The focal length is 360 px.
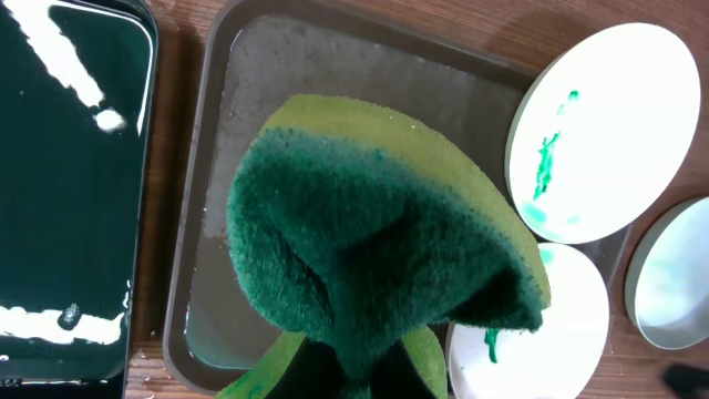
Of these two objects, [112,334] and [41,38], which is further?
[112,334]

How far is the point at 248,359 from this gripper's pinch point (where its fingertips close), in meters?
0.238

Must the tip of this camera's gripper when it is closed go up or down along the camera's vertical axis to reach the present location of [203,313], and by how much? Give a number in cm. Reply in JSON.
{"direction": "down", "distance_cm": 5.2}

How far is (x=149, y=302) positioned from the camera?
0.262 metres

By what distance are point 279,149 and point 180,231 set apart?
22.0 centimetres

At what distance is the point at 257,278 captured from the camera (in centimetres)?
7.3

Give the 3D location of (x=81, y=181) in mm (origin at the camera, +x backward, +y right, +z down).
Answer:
(-230, -177, -13)

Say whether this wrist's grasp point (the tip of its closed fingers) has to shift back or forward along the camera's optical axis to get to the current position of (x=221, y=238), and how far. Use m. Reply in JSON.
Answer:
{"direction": "forward", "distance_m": 0.170}

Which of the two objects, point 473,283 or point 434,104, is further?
point 434,104

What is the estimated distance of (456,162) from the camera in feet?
0.245

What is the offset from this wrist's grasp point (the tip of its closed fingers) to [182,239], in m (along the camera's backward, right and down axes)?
(-0.159, -0.122, -0.006)

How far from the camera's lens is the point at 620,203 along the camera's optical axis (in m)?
0.341

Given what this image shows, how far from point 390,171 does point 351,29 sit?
0.731 feet

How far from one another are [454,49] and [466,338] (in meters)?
0.250

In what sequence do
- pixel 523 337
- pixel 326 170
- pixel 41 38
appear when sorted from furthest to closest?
pixel 523 337
pixel 41 38
pixel 326 170

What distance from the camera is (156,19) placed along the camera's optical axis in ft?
0.737

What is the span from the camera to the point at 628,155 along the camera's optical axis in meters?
0.334

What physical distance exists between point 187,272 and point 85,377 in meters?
0.104

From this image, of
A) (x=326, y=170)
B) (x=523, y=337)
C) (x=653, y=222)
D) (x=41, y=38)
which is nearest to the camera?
(x=326, y=170)

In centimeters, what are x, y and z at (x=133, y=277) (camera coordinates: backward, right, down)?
(-25.0, -15.6, 5.4)

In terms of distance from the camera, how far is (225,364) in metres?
0.290

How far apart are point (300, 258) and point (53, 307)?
26.3cm

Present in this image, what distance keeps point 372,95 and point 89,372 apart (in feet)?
0.951

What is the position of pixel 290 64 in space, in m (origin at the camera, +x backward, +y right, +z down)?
(-0.251, -0.045, -0.095)

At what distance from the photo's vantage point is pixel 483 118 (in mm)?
301

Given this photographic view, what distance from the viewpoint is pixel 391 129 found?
0.071 m

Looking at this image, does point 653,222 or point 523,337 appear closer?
point 523,337
